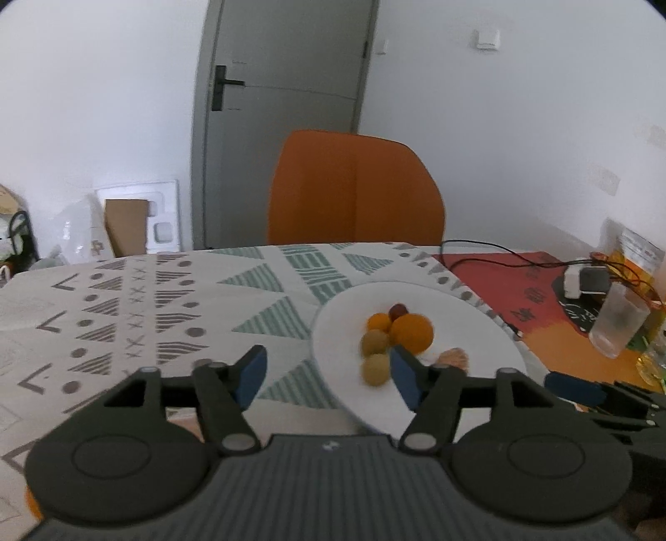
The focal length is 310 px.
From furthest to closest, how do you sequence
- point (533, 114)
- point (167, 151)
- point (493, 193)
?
1. point (167, 151)
2. point (493, 193)
3. point (533, 114)

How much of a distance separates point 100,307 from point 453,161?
3.744ft

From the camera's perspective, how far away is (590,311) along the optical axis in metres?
0.451

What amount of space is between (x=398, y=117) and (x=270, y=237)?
3.402 ft

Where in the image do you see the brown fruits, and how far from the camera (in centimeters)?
(376, 368), 24.7 centimeters

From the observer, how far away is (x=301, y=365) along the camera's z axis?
267 mm

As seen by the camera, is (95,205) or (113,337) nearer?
(113,337)

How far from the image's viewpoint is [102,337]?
0.797ft

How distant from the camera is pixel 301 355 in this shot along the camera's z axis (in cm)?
27.7

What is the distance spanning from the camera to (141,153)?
123.0 centimetres

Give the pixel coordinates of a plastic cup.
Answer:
[618,325]

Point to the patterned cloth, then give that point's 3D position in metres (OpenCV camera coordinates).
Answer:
(167, 300), at (-0.182, 0.025, 0.311)

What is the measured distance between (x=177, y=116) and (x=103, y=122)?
40.2cm

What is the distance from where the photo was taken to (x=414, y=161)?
770 millimetres

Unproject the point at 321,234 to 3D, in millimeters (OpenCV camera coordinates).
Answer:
(-21, -101, 704)

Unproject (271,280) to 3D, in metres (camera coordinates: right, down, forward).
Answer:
(-0.072, 0.003, 0.375)

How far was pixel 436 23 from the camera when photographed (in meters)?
0.913

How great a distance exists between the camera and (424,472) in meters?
0.049

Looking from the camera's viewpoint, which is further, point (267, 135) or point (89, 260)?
point (267, 135)

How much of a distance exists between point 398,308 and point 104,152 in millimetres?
1583
